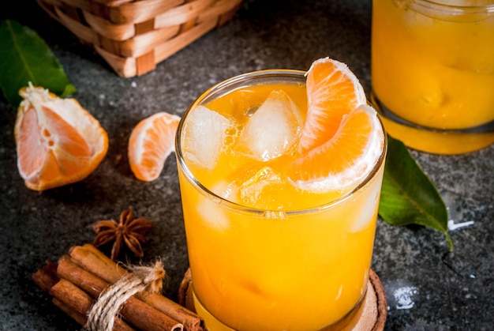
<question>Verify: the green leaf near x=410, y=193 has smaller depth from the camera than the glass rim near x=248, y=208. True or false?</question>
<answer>false</answer>
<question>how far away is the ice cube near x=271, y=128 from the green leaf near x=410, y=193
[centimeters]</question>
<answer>11.7 cm</answer>
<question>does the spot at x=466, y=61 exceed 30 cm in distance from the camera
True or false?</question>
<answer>true</answer>
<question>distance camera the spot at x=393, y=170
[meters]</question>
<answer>0.503 m</answer>
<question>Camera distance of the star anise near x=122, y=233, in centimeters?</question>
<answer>49.3 cm</answer>
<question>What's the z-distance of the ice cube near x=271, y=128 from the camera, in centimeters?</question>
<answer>40.6 cm</answer>
